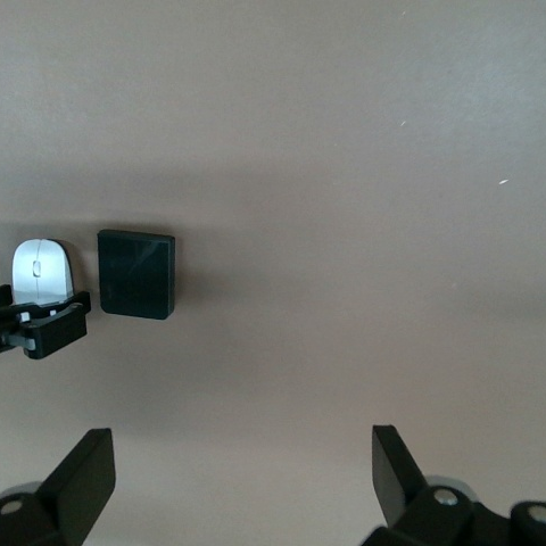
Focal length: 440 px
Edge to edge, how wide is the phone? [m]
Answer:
Best guess: 0.07 meters.
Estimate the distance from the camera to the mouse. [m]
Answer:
It's roughly 0.42 meters from the lens.
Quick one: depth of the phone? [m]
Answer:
Looks like 0.42 meters.
